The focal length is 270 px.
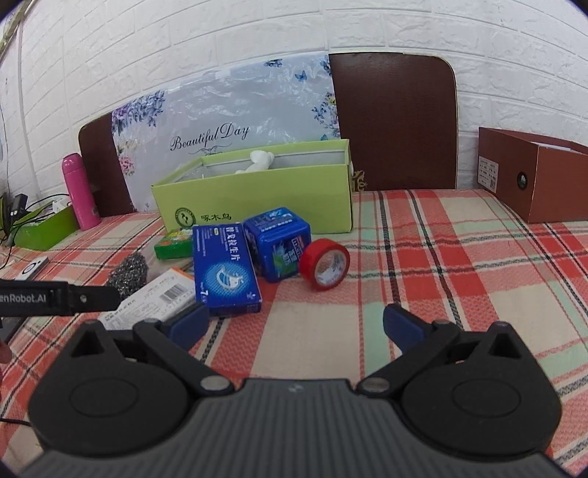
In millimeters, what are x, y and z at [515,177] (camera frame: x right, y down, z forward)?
(316, -86, 288)

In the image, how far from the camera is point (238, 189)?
32.7cm

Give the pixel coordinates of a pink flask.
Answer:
[79,191]

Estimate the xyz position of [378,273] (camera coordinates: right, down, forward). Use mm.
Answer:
(83, 35, 261)

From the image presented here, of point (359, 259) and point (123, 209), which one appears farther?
point (123, 209)

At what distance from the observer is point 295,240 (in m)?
0.260

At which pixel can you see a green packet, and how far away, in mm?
(173,245), 309 mm

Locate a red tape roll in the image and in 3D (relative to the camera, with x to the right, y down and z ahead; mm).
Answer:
(325, 263), at (28, 23, 243)

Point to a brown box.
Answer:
(533,177)

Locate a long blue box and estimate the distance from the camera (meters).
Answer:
(224, 268), 0.239 meters

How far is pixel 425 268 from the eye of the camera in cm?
25.2

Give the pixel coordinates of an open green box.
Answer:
(257, 206)

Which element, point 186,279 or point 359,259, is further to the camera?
point 359,259

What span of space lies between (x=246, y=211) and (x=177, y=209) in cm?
10.7

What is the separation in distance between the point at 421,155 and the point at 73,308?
48.9 centimetres

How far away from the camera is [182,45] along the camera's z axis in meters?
0.402

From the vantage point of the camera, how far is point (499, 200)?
339 mm

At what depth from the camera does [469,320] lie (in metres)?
0.183

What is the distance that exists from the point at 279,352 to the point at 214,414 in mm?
156

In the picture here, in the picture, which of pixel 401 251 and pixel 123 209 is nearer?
pixel 401 251

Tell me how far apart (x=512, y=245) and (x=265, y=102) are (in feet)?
1.387

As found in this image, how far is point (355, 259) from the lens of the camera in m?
0.287

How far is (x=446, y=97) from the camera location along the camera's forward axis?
359 millimetres
